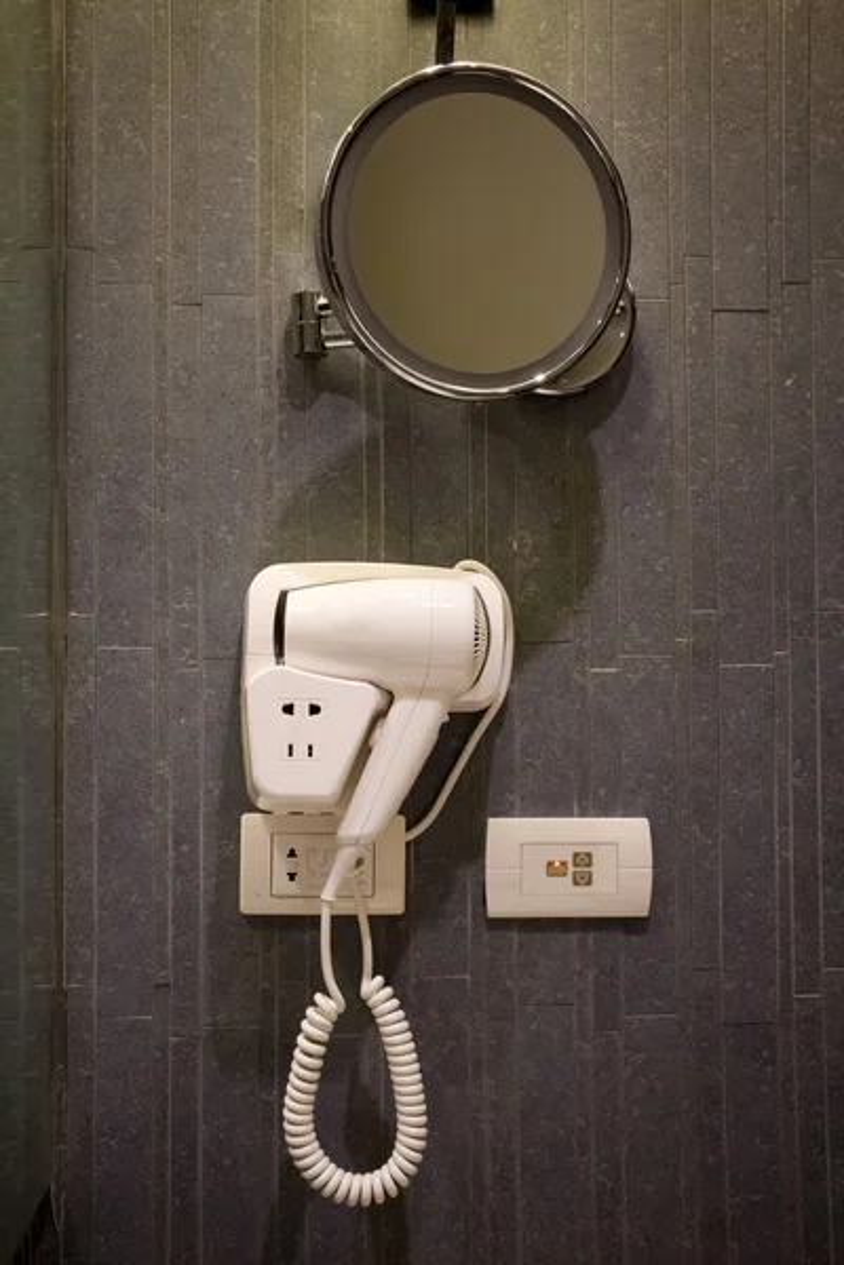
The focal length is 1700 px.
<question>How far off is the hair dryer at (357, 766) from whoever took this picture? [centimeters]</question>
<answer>approx. 117.4 centimeters</answer>
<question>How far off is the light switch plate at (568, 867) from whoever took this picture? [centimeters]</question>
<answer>approx. 122.6 centimeters</answer>
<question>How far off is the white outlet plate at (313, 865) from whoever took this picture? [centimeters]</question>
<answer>approx. 121.2 centimeters</answer>
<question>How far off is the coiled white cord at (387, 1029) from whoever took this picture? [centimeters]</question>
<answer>approx. 116.8 centimeters</answer>
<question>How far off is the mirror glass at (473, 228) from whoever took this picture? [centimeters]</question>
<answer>approx. 117.0 centimeters</answer>
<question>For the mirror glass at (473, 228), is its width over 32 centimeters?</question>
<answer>nope</answer>
